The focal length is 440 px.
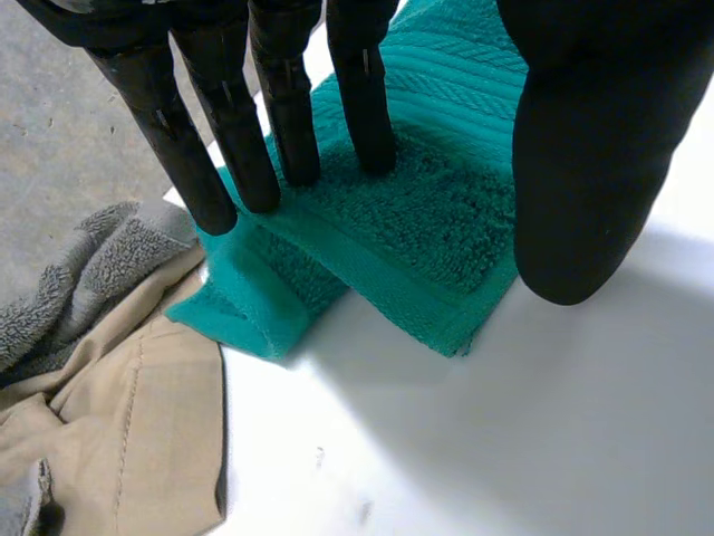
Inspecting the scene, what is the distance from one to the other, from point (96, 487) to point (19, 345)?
0.113 meters

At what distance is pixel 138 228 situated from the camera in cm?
25.5

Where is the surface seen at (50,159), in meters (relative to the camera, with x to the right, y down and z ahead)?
(-0.381, -0.140, 0.538)

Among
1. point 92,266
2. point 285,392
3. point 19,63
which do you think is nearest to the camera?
point 285,392

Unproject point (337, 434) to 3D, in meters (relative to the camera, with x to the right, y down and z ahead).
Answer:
(-0.006, 0.049, 0.132)

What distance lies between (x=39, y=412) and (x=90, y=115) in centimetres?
45.7

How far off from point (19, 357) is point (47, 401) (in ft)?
0.089

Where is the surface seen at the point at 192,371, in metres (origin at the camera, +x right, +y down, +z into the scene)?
(-0.069, 0.042, 0.182)

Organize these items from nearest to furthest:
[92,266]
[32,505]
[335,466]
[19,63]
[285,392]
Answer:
[335,466], [285,392], [32,505], [92,266], [19,63]

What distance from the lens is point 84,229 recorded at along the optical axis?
0.963 feet

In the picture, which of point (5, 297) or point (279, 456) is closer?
point (279, 456)

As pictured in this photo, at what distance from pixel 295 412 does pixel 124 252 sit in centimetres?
17.2

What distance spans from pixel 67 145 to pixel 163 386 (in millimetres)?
507

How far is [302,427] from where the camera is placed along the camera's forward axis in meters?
0.140

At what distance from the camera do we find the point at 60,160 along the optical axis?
1.782 feet

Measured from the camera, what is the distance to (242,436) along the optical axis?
152 millimetres

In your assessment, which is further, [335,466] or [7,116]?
[7,116]

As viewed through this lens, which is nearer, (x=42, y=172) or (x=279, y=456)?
(x=279, y=456)

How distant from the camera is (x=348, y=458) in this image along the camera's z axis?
0.411 feet

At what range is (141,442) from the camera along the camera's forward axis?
159 millimetres

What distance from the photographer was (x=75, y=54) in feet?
1.714

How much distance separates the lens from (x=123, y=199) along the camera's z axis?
0.588 metres
